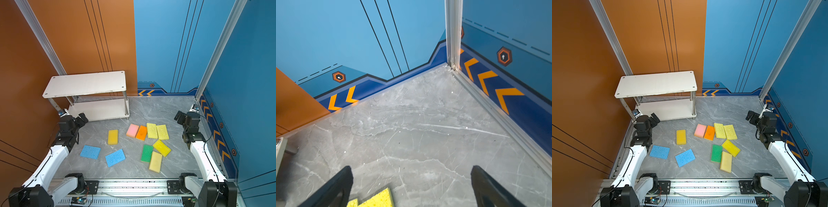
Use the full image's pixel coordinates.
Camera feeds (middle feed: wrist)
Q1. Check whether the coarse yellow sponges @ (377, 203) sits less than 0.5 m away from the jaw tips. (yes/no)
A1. yes

